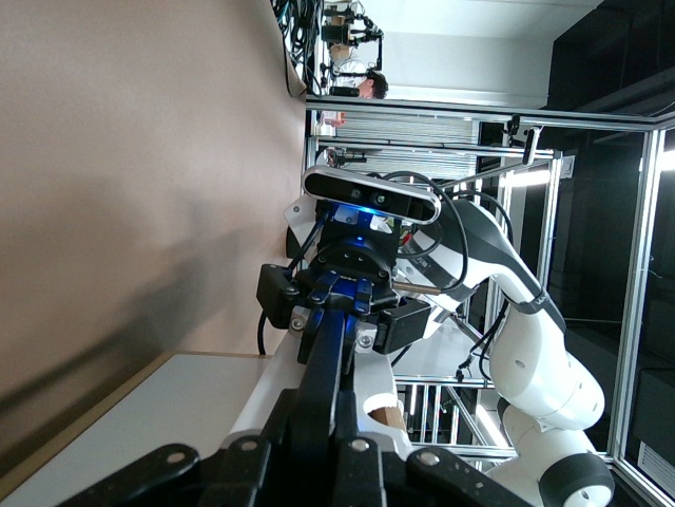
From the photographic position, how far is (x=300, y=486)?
11.6 cm

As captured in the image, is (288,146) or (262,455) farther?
(288,146)

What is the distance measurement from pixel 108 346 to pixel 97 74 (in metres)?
0.182

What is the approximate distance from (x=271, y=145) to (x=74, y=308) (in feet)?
2.145

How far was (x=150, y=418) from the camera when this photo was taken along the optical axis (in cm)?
25.6

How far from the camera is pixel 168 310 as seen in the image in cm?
38.5

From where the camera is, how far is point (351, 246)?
0.978 feet

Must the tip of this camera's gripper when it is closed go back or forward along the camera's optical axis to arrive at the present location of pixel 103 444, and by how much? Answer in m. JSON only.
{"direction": "forward", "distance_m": 0.064}

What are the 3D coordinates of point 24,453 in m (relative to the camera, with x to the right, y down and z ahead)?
(-0.167, 0.103, 0.215)

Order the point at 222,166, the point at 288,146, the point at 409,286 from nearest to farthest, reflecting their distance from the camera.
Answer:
the point at 409,286 → the point at 222,166 → the point at 288,146

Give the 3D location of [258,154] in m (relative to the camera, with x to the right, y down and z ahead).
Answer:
(-0.148, -0.186, 0.737)

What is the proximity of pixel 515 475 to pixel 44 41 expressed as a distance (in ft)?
2.784

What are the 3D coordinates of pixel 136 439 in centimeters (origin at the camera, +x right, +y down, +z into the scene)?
(-11.8, 10.5, 23.4)

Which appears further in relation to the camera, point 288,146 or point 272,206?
point 288,146

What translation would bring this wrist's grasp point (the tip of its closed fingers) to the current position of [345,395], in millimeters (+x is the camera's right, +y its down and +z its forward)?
(12, -11, -11)

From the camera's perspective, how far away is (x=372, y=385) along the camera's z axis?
217 millimetres

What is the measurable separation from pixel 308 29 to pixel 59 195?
1.022m

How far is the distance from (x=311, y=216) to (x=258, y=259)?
454 mm

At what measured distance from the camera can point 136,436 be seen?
0.779 feet

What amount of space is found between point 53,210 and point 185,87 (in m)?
0.220

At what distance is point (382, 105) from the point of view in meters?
1.307

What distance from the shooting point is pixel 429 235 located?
491mm

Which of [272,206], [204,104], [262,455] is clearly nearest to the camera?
[262,455]

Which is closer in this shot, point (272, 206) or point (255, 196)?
point (255, 196)

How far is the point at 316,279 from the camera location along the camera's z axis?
0.273m

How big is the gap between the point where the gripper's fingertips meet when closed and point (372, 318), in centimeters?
9.8

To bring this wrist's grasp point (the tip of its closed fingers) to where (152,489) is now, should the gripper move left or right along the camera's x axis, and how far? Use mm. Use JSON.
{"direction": "left", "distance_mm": 35}
